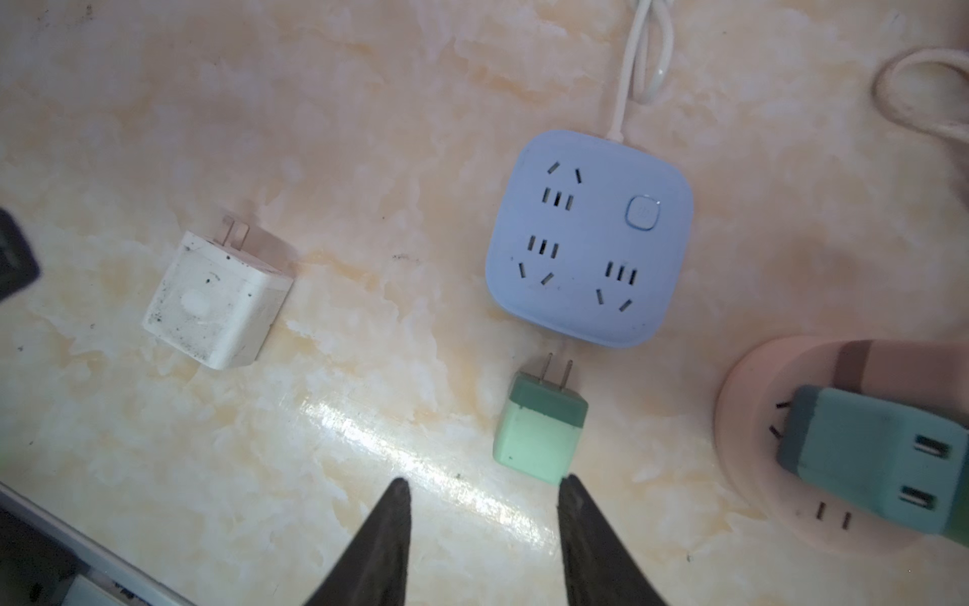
Question: Which direction, right or left as seen by the camera, moves the green plug near (543, 417) horizontally farther from the teal plug near (876, 451)?
A) right
B) left
Answer: B

Question: Picture this frame reflected across its vertical center line. On which side of the teal plug near (876, 451), right or left, does the green plug near (543, 417) land?
A) right
B) left
Answer: A

